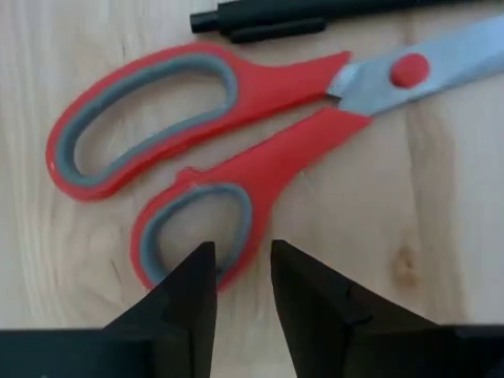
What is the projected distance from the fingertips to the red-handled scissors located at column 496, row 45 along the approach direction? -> ~1.1 centimeters.
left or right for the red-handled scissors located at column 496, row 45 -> Right.
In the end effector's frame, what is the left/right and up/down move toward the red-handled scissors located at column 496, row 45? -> Right: 7.4 centimeters / up: 6.2 centimeters.
